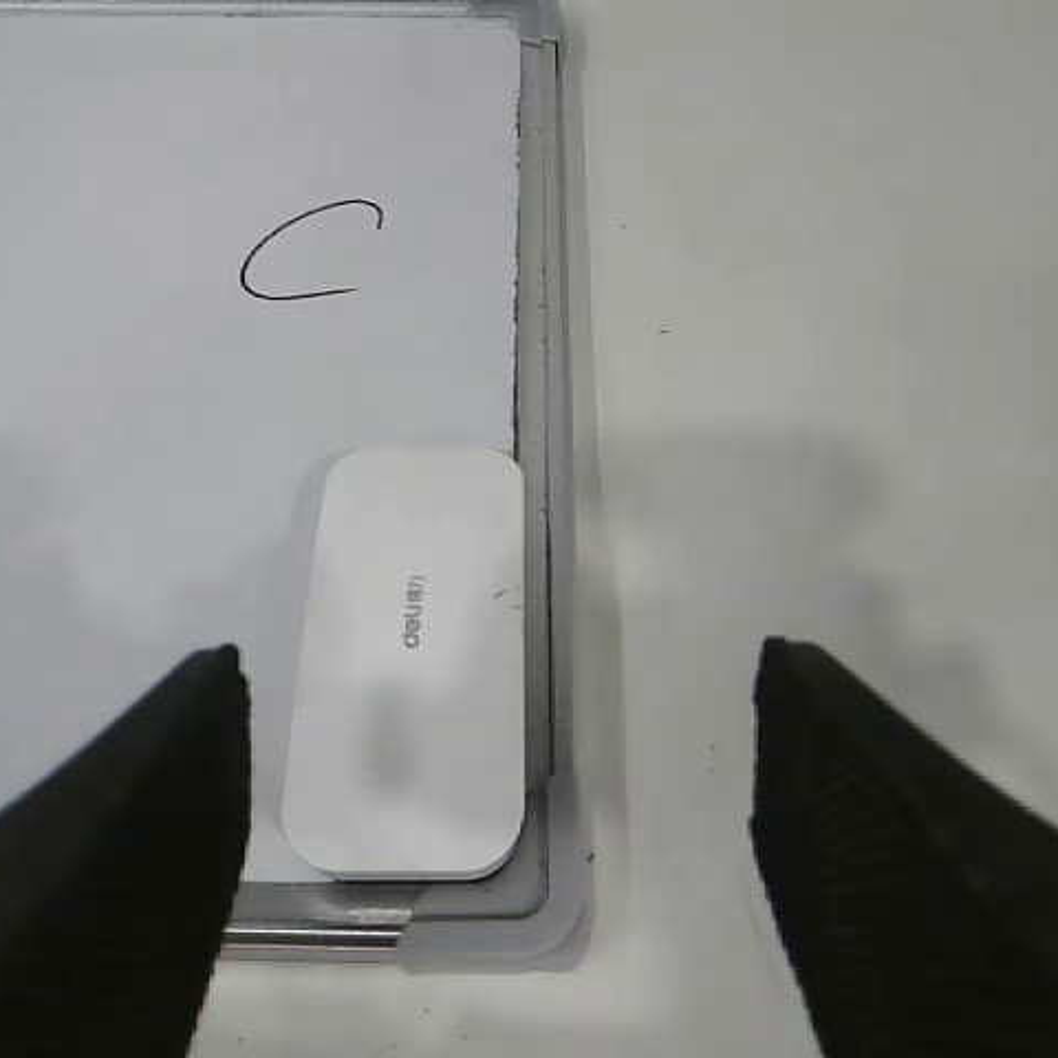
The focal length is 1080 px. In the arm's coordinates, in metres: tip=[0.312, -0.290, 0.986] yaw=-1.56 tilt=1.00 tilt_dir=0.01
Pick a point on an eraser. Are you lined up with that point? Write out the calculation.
Eraser: pixel (408, 657)
Spot straight below the gripper: (480, 989)
Offset right in the picture: about -0.019 m
Offset up in the picture: about 0.075 m
Picture right, in the arm's axes = (cos(yaw), sin(yaw)) = (cos(-1.56), sin(-1.56)) = (0.011, -1.000)
Picture up, in the arm's axes = (-sin(yaw), cos(yaw)) = (1.000, 0.011)
Move = offset right * picture right + offset up * picture up = -0.019 * (0.011, -1.000) + 0.075 * (1.000, 0.011) = (0.075, 0.020) m
Goal = tip + move = (0.312, -0.290) + (0.075, 0.020) = (0.387, -0.270) m
Length of the move = sqrt(0.075^2 + 0.020^2) = 0.078 m
Lined up (within 0.02 m)? 0.078 >= 0.02, so no
